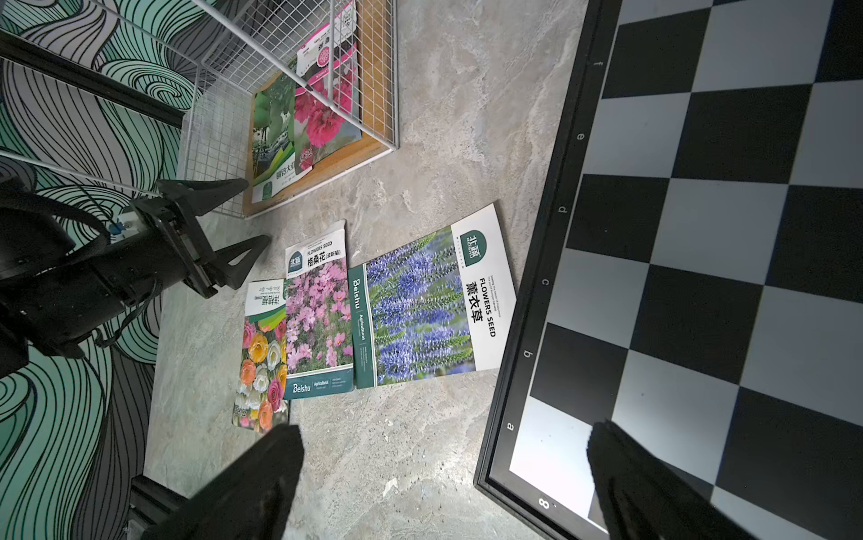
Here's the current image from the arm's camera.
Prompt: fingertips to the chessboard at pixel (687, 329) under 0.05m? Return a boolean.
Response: false

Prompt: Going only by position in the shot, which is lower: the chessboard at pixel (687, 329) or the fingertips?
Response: the fingertips

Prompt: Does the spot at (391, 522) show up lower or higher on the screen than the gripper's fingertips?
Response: lower

